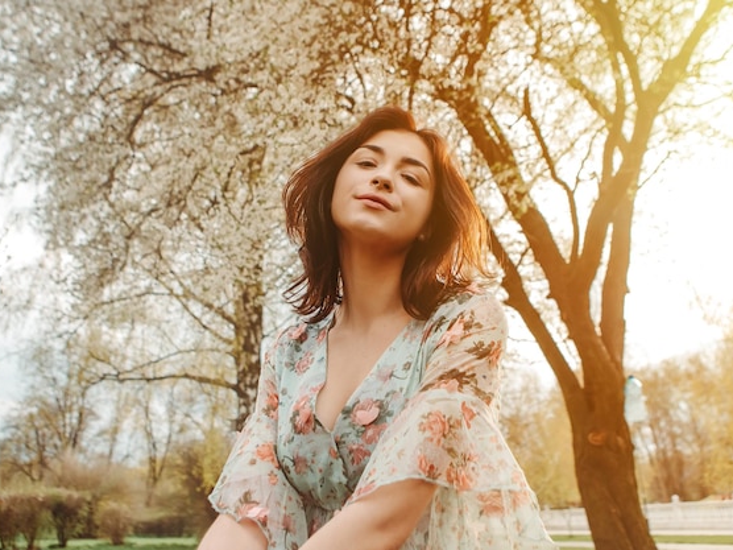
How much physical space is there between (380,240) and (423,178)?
0.20 meters

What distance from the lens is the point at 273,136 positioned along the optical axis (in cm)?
958

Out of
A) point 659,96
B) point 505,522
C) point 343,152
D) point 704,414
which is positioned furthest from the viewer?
point 704,414

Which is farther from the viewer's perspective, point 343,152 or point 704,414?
point 704,414

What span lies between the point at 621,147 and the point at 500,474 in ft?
25.6

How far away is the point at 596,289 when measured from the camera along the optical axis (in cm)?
1281

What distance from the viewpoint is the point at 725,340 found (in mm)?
22943

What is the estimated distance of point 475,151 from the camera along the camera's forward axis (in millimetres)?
9735

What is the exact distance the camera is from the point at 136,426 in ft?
54.1

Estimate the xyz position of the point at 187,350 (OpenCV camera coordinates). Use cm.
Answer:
(-339, 142, 1406)

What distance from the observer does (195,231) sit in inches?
458

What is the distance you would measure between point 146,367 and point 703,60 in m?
11.0

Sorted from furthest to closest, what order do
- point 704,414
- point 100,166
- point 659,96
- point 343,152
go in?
point 704,414 → point 100,166 → point 659,96 → point 343,152

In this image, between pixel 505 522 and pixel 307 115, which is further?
pixel 307 115

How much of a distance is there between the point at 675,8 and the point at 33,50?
8.91 meters

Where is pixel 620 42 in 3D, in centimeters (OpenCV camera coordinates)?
(265, -242, 769)

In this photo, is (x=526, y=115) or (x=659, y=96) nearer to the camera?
(x=659, y=96)

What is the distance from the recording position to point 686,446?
42056mm

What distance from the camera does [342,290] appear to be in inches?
78.4

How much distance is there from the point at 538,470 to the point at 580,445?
22435mm

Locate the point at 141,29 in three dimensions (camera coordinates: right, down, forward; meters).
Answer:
(-3.32, -3.63, 10.97)

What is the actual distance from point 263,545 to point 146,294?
12214 millimetres

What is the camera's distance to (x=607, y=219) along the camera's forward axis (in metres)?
7.97
